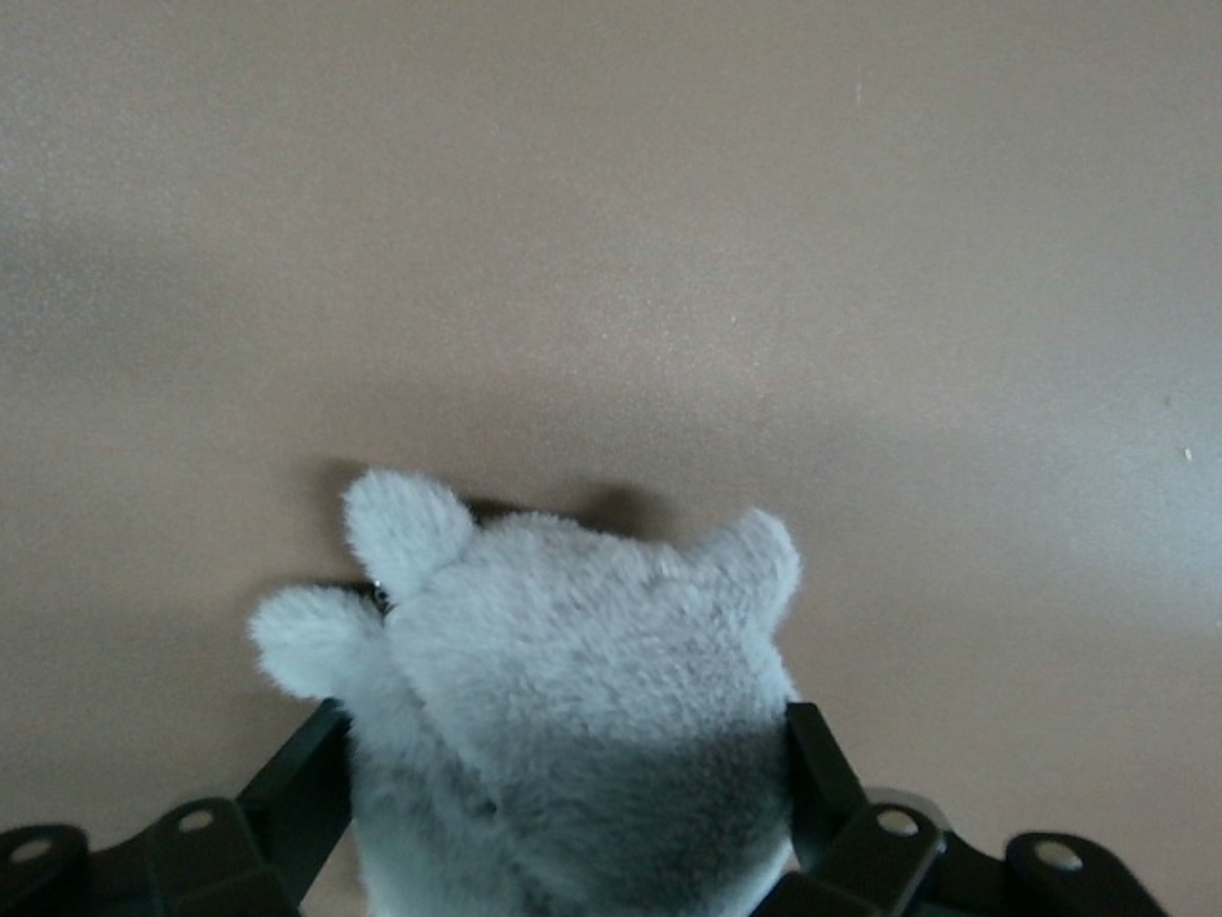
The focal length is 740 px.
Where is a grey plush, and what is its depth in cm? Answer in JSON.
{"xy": [575, 726], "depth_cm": 12.8}
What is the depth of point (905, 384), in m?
0.20
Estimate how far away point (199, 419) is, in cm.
14.3
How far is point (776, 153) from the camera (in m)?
0.17
